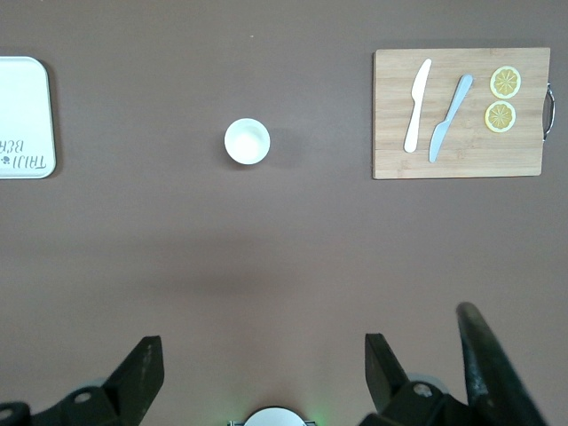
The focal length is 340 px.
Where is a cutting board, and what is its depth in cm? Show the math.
Pixel: (461, 114)
Opposite edges: (373, 114), (543, 112)
Span in the image = √((543 − 373)² + (114 − 112)²) = 170 px
Real span ≈ 33.6 cm
Distance = focal length × real span ÷ span in the image = 340 × 33.6 ÷ 170 = 67.2 cm
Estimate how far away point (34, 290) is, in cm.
68.5
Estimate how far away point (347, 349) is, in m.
0.718
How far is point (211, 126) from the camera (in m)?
0.654
